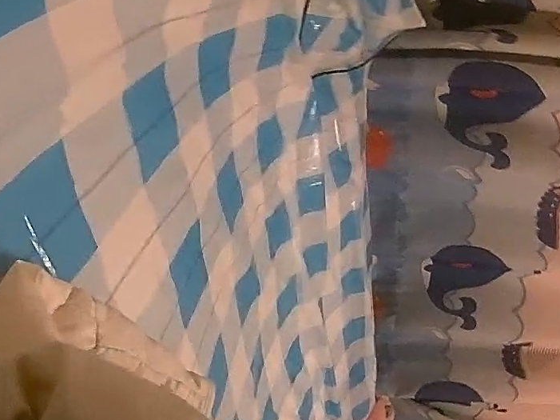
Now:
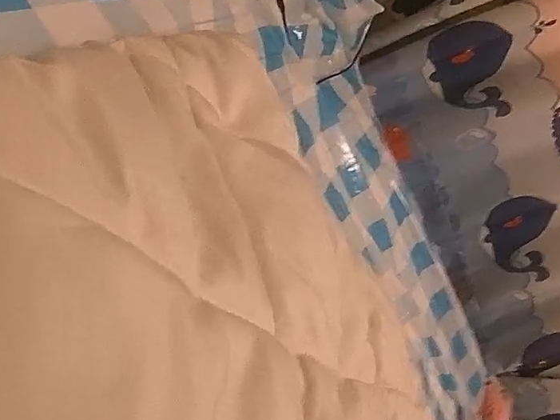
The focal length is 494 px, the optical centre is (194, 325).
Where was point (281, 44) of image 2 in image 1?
[289, 38]
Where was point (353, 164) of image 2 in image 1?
[317, 177]
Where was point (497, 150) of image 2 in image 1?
[476, 193]
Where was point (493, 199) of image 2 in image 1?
[450, 237]
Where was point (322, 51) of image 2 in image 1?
[335, 47]
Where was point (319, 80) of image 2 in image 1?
[318, 74]
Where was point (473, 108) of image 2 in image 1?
[471, 147]
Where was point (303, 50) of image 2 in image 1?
[313, 44]
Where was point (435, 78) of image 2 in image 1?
[446, 99]
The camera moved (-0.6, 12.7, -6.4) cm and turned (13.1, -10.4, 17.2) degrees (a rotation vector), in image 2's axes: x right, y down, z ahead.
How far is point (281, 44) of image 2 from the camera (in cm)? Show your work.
Match in image 1: (289, 38)
Lens distortion: too large to triangulate
Estimated depth ≈ 51.7 cm
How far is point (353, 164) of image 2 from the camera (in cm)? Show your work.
Match in image 1: (317, 177)
Lens distortion: too large to triangulate
Estimated depth ≈ 67.5 cm
